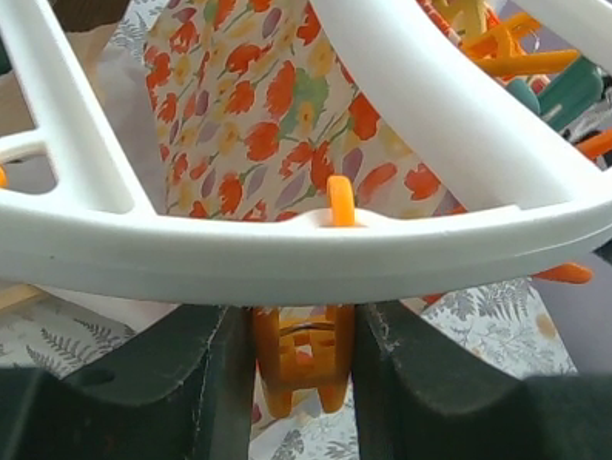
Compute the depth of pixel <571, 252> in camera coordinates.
Looks like 12.0cm.
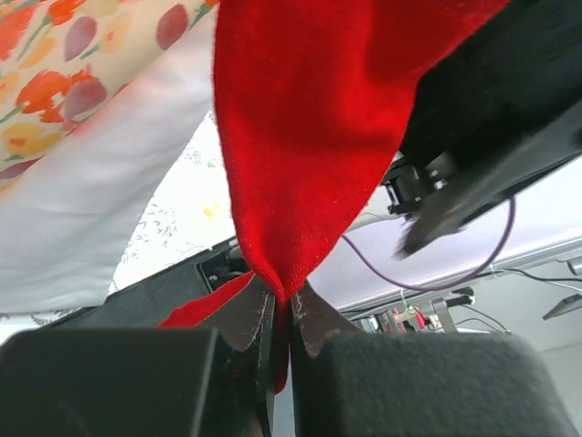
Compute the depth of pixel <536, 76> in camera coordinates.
Looks like 14.9cm.
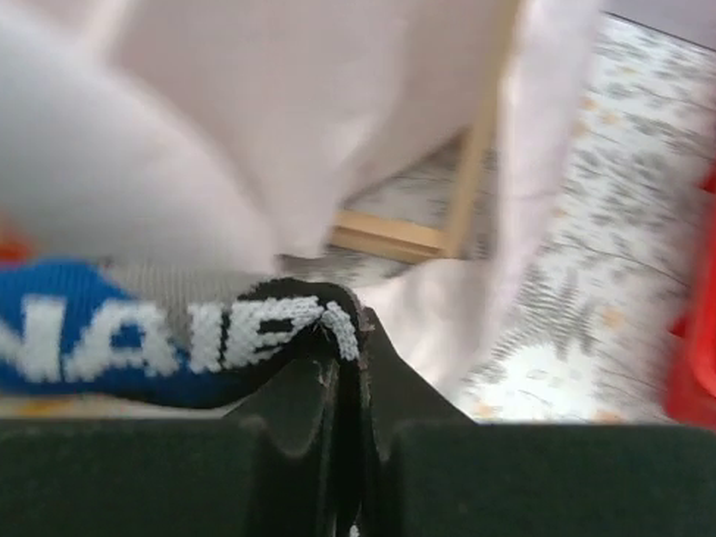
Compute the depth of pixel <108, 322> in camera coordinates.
Looks like 10.6cm.
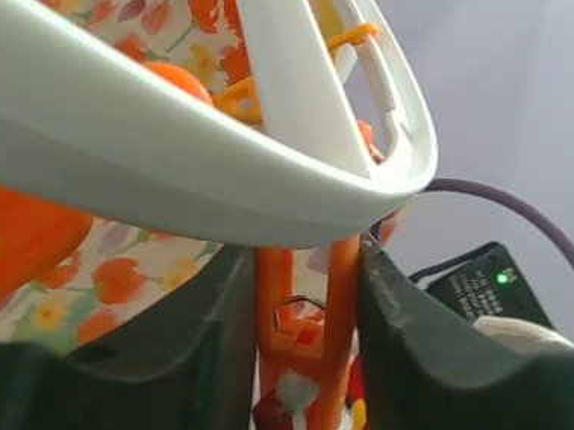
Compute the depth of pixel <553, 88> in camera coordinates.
Looks like 88.9cm.
